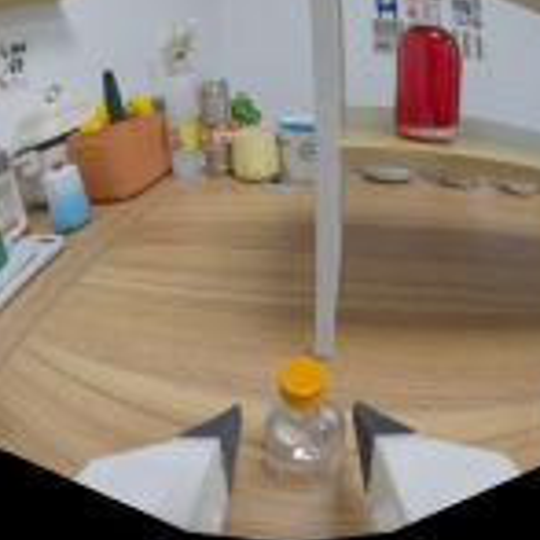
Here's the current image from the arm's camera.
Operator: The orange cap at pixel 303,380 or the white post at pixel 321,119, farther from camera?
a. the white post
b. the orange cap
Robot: a
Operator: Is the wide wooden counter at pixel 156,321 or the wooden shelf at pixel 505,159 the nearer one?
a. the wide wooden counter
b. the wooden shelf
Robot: b
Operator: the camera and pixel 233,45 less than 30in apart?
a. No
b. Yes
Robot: a
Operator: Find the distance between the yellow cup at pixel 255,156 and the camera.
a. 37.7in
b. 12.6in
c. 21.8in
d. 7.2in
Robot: c
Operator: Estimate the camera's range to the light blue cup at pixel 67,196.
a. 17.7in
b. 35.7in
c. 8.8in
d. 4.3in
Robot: a
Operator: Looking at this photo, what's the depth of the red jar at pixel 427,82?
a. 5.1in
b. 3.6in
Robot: a
